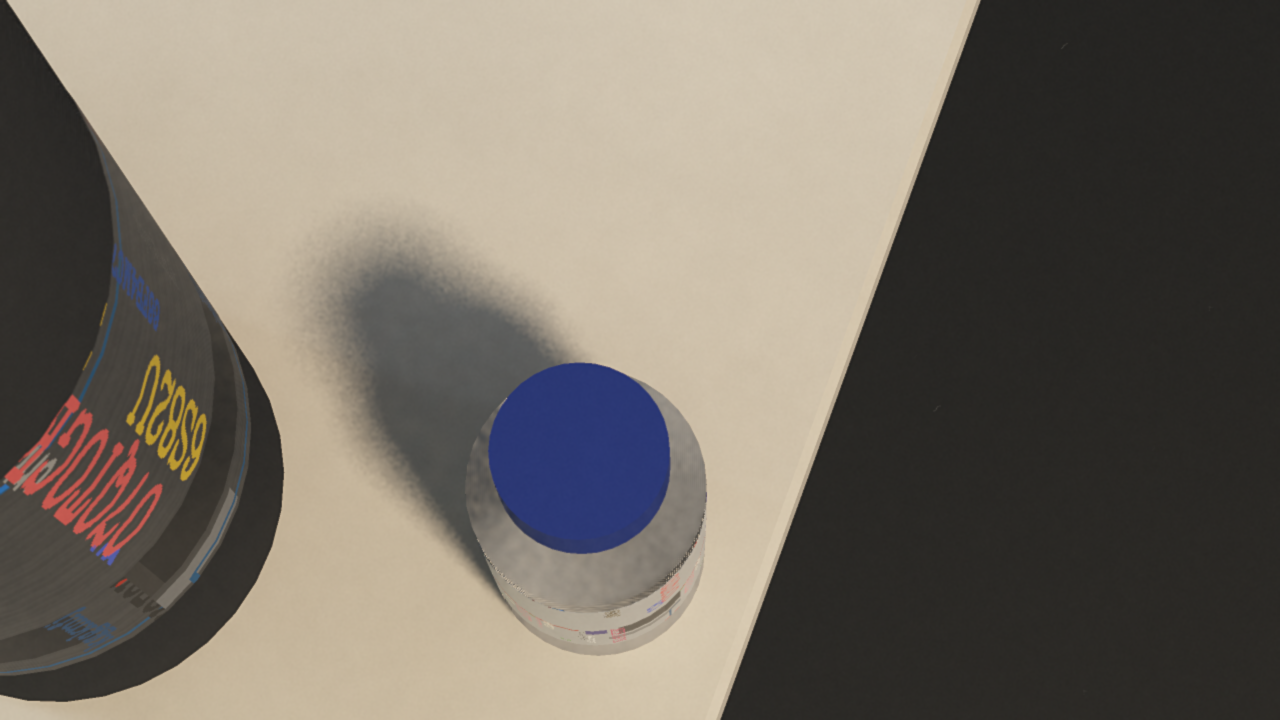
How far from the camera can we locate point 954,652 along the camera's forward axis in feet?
4.263

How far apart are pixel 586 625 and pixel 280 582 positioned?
76mm

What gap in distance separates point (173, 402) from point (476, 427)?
0.114 m

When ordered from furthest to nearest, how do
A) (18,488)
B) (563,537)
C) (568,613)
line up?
(568,613) → (563,537) → (18,488)

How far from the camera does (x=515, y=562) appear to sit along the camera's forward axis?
1.419ft

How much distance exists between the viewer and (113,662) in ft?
1.539

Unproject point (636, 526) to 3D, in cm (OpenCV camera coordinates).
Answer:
(-0.1, 2.8, 41.6)

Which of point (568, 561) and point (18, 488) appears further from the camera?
point (568, 561)

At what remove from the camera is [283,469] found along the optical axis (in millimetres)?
506

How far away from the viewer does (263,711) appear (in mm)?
495

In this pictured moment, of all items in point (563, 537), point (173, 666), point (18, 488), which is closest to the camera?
point (18, 488)

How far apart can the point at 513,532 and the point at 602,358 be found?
9.1 cm

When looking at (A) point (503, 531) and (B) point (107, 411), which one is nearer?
(B) point (107, 411)

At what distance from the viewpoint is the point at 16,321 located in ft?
1.052

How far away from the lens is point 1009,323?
1.343 metres

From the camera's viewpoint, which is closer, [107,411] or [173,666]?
[107,411]

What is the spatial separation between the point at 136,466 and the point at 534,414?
66 millimetres

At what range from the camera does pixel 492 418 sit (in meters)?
0.442

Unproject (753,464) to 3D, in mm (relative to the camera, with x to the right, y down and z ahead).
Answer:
(23, 21, 506)

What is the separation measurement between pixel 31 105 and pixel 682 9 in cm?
23.6

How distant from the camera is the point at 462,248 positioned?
518 mm

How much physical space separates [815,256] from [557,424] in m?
0.117

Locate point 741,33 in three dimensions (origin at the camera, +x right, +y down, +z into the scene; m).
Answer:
(0.021, -0.069, 0.529)
